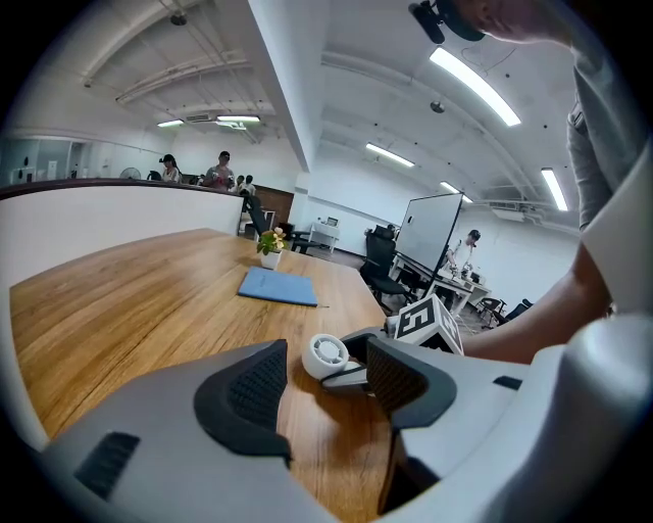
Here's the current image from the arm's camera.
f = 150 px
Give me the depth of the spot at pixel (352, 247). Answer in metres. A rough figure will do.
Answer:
5.0
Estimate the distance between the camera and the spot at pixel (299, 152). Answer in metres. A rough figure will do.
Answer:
2.8
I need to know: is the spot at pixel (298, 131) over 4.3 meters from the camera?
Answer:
No.
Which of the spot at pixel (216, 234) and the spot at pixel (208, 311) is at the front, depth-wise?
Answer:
spot at pixel (208, 311)
